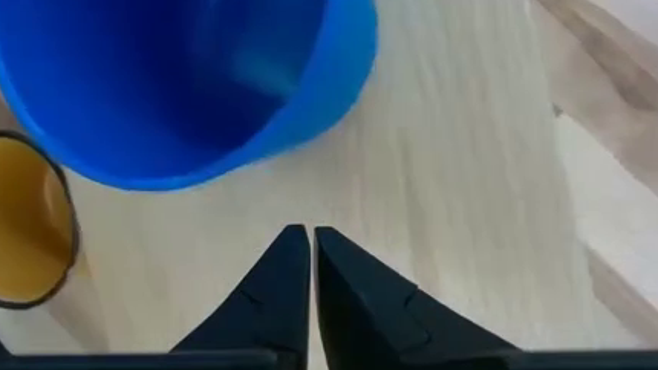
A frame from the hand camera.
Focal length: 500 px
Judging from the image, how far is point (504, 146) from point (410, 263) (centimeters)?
5.4 centimeters
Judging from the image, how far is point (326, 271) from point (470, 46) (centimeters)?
11.6 centimeters
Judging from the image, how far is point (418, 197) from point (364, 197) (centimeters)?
2.0 centimeters
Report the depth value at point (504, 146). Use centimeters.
17.9 centimeters
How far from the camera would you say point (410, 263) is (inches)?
7.6 inches
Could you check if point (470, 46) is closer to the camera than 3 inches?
No
